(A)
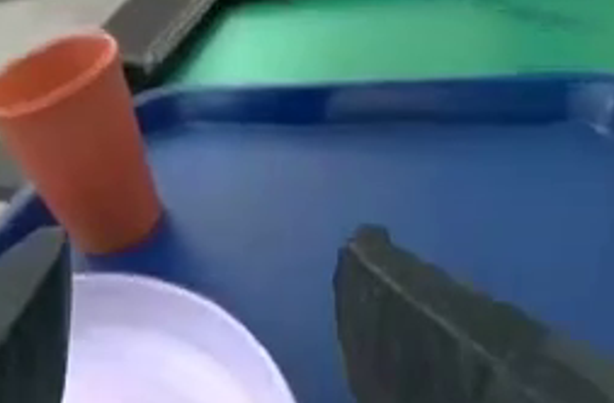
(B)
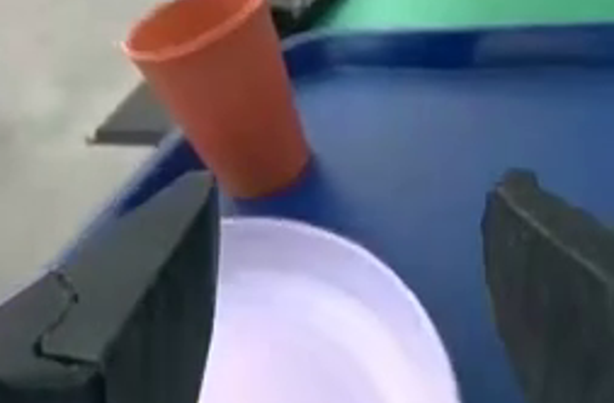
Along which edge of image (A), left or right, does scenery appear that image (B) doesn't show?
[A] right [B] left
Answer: [A] right
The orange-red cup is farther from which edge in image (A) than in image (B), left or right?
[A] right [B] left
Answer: [A] right
